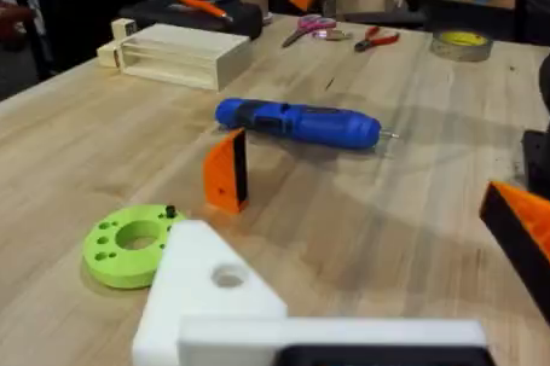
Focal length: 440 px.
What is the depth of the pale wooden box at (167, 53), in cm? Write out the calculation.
Actual size ≈ 21.2 cm
Edges: (119, 46), (248, 65)
Apparent size = sqrt((248 - 119)^2 + (65 - 46)^2) = 130 px
Distance = focal length * actual size / apparent size = 440 * 21.2 / 130 = 71.8 cm
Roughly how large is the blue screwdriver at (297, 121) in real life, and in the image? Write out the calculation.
Actual size ≈ 23.1 cm
Edges: (217, 110), (396, 136)
Apparent size = sqrt((396 - 217)^2 + (136 - 110)^2) = 181 px
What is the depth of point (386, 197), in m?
0.46
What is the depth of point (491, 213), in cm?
19.0
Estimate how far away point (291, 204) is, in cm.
44.6
